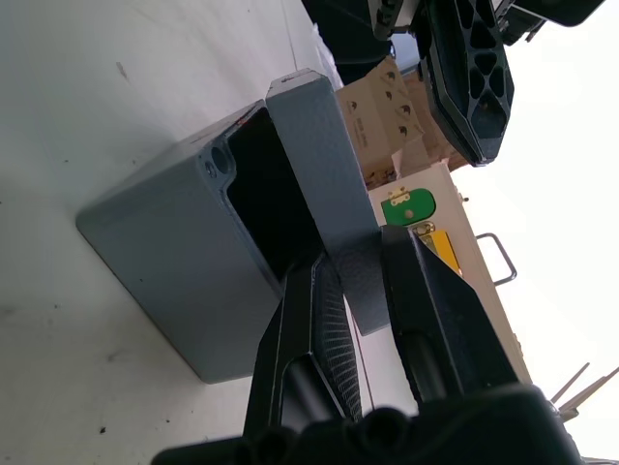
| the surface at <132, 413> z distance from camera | 3.8 in |
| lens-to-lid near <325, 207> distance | 3.6 in |
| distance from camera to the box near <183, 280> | 4.1 in |
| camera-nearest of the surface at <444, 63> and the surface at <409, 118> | the surface at <444, 63> |
